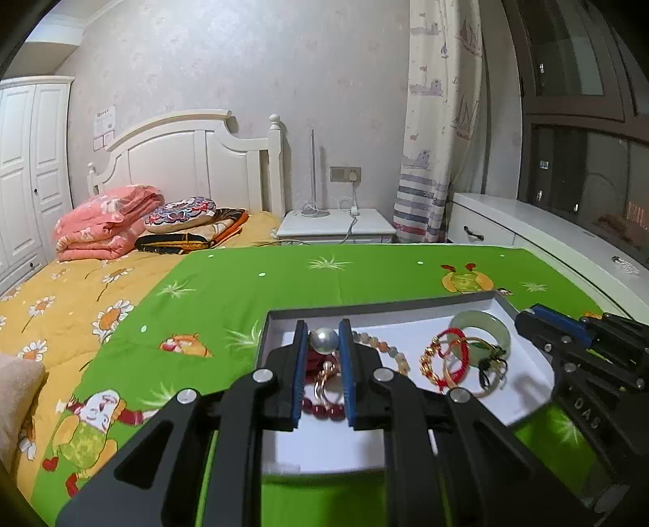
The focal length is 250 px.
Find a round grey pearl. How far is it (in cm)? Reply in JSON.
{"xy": [323, 339], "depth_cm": 11.7}
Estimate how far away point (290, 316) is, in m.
0.257
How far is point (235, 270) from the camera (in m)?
0.404
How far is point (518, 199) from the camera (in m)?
0.862
